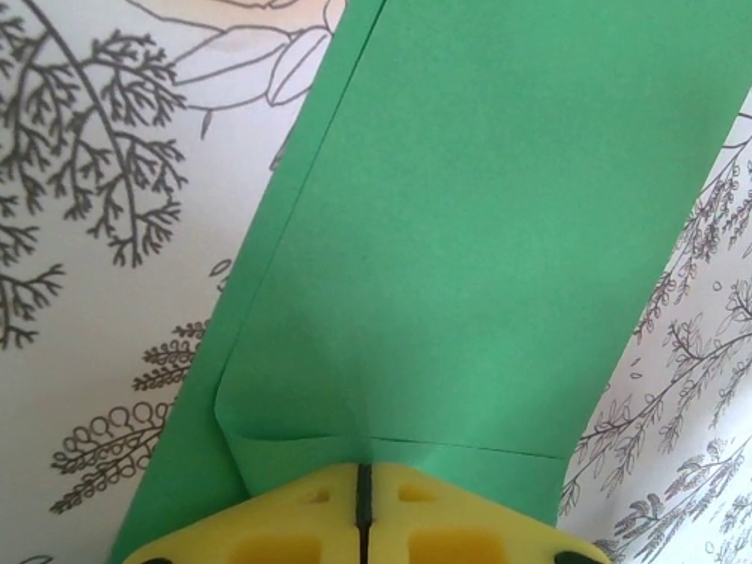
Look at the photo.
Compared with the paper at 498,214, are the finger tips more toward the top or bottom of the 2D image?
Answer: bottom
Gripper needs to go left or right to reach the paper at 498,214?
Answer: right
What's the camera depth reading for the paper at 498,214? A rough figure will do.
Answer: 9 cm
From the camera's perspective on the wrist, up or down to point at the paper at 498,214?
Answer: up
